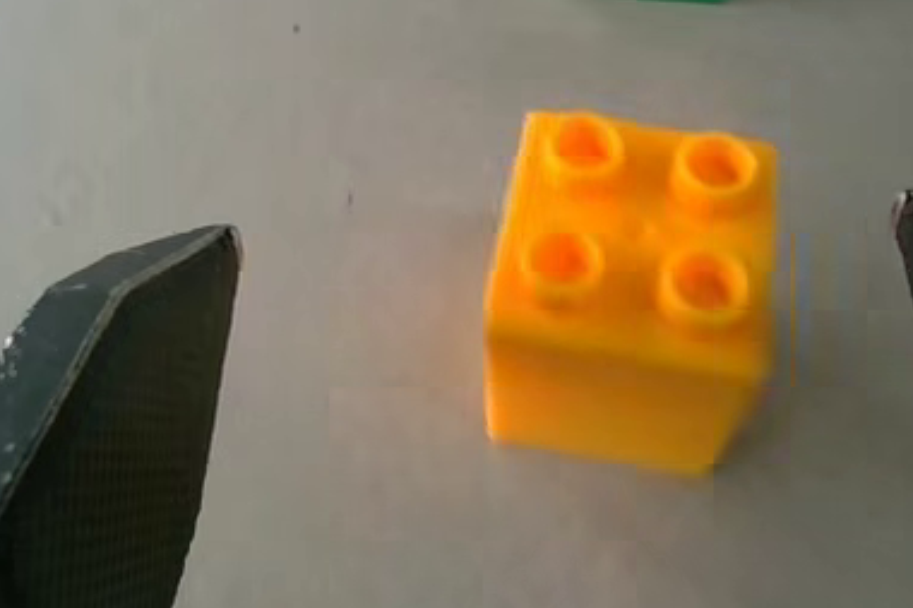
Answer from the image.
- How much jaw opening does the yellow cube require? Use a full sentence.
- The yellow cube is approximately 3.1 cm in width.
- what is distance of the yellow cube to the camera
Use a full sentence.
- Along the camera's viewing axis, the yellow cube is 10.3 cm out.
